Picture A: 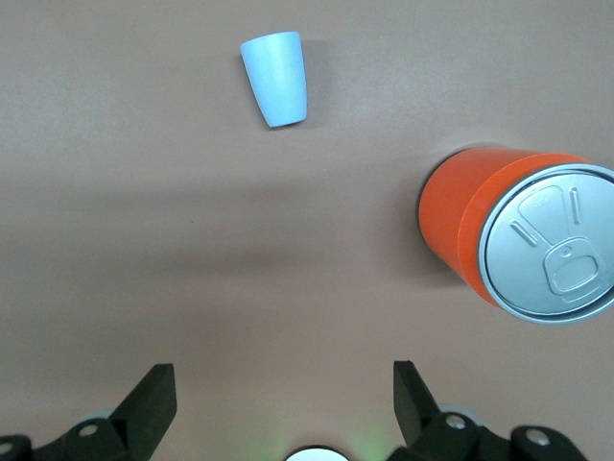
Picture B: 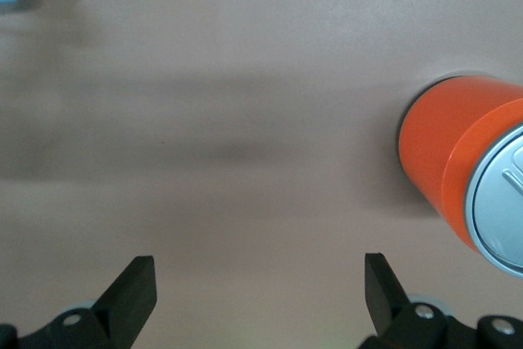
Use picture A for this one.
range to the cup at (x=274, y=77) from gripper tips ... 393mm
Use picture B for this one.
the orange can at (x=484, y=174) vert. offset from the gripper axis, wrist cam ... 2mm up
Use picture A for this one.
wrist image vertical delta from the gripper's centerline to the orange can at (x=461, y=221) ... 44mm up
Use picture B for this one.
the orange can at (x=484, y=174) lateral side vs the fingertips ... right
